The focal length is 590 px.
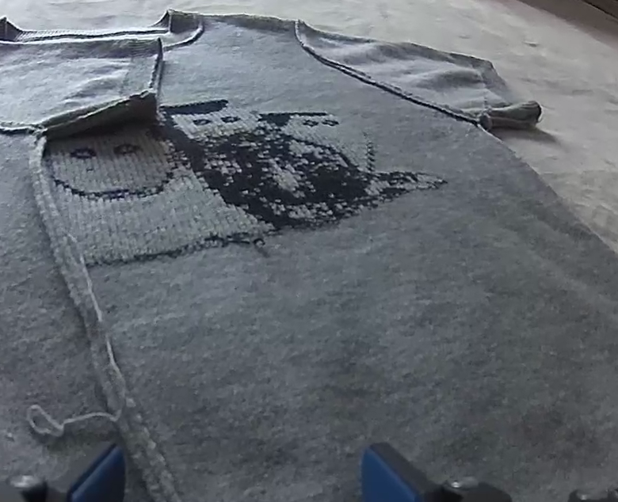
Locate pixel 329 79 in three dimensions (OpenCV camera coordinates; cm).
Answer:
(1.7, -13.0, 43.7)

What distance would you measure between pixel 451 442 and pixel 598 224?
221mm

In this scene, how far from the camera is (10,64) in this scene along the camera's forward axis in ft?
1.29

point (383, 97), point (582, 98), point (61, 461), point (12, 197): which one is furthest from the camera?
point (582, 98)

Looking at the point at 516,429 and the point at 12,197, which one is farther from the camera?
the point at 12,197

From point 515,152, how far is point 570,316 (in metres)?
0.17

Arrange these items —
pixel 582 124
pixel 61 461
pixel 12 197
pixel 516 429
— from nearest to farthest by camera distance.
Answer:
pixel 61 461 → pixel 516 429 → pixel 12 197 → pixel 582 124

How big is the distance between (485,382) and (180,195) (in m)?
0.16

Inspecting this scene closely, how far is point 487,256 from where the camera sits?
28.0 centimetres

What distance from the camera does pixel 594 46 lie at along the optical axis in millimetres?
756

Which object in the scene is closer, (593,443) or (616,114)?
(593,443)

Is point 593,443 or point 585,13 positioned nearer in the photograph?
point 593,443

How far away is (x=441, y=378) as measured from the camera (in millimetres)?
212

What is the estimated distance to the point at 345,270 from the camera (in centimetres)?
25.7

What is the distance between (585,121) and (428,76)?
0.505 feet

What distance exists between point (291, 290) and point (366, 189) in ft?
0.30

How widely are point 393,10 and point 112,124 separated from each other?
472 millimetres

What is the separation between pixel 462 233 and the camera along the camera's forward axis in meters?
0.29

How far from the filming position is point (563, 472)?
0.613 feet

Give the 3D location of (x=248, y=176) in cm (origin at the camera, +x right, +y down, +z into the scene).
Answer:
(-3.0, -3.8, 30.0)

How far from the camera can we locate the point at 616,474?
18.8 cm

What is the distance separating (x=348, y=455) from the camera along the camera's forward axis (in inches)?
7.02

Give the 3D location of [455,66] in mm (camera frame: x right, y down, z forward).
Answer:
(137, -171, 518)
